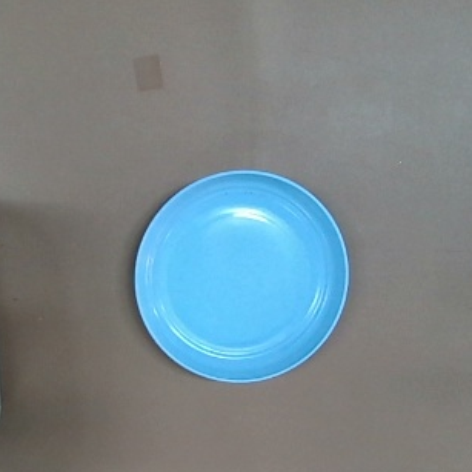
Width of the plate located at (243,254) please.
a) 20 cm
b) 11 cm
a)
Camera distance of the plate located at (243,254)?
a) 283 cm
b) 96 cm
c) 165 cm
d) 56 cm
d)
